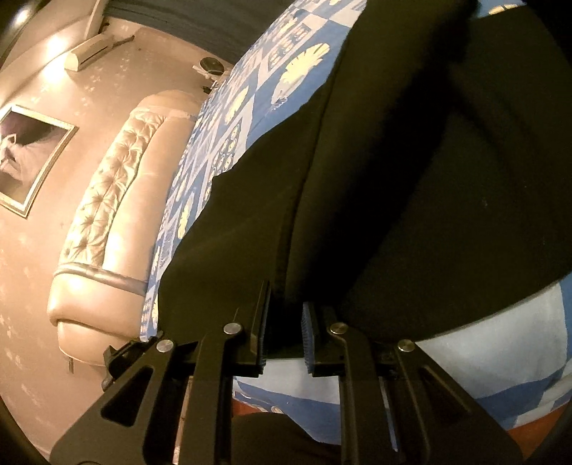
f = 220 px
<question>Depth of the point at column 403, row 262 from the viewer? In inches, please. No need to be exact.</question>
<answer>Close to 4 inches.</answer>
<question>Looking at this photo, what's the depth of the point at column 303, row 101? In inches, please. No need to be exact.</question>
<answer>Somewhere near 8 inches.</answer>
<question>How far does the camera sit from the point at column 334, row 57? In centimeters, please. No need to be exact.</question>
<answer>About 19 centimeters.</answer>
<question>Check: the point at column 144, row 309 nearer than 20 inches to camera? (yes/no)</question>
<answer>no</answer>
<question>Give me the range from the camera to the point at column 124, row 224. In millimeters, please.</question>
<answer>Roughly 894 millimeters from the viewpoint.</answer>
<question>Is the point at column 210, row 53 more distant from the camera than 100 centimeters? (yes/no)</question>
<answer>yes</answer>
